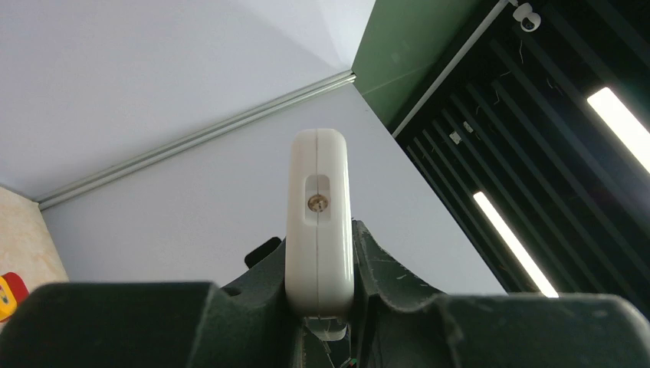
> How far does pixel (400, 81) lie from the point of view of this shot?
About 77.6 in
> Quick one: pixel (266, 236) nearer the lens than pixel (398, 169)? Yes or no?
Yes
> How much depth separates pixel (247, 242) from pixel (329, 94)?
About 8.3 in
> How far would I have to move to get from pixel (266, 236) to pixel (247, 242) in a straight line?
About 2.0 in
